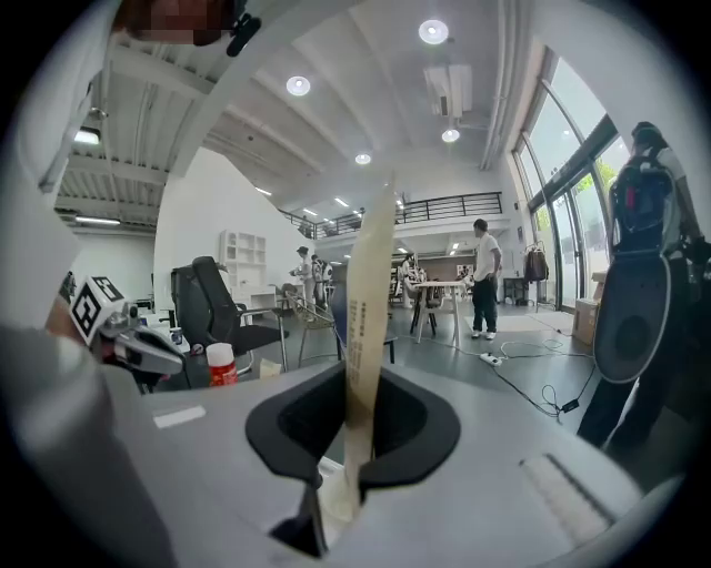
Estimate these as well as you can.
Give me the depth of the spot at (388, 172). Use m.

Close to 6.050 m.

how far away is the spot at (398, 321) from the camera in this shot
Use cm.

That's 323.6 cm.

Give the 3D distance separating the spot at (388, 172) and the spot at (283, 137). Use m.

About 4.189 m apart.

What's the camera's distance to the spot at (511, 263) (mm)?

Close to 4193 mm.

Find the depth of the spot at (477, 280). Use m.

It's about 1.957 m away.

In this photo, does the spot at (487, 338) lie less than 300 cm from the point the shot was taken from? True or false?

true

